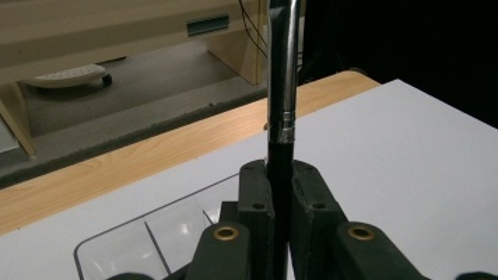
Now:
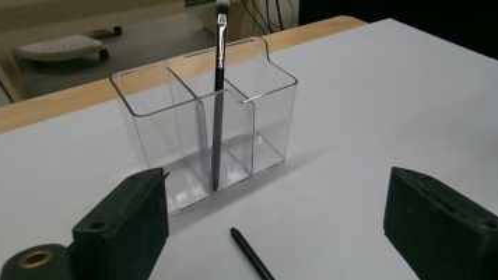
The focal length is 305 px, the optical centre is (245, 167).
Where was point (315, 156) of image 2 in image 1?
out of view
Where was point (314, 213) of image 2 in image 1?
out of view
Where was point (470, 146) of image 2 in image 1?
out of view
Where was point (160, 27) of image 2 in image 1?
[164, 50]
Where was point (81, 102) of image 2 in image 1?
[67, 192]
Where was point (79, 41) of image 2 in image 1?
[82, 68]
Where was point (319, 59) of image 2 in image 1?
[326, 138]
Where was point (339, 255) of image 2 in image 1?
out of view
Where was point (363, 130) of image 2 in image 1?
hidden
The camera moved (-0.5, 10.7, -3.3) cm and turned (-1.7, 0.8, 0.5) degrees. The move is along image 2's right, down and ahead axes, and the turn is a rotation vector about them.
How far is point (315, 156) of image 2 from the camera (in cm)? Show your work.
Match in image 1: out of view, so can't triangulate
Depth ≈ 30.4 cm
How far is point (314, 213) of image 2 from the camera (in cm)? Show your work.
Match in image 1: out of view, so can't triangulate
Depth ≈ 25.4 cm
